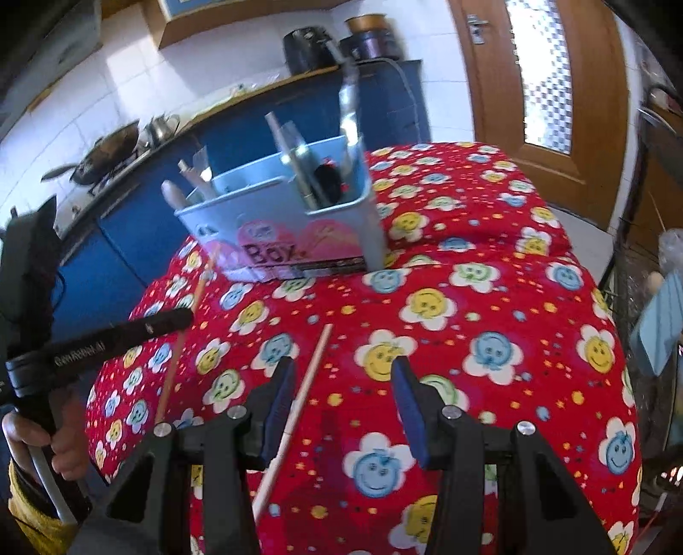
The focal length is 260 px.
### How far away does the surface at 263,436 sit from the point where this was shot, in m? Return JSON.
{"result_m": 0.071}

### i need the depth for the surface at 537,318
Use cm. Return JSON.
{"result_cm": 15.0}

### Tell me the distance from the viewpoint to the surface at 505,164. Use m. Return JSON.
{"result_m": 0.309}

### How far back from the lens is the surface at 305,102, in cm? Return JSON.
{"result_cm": 74.6}

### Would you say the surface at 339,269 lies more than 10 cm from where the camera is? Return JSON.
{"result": true}

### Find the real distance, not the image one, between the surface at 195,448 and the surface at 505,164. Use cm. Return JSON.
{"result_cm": 46.1}

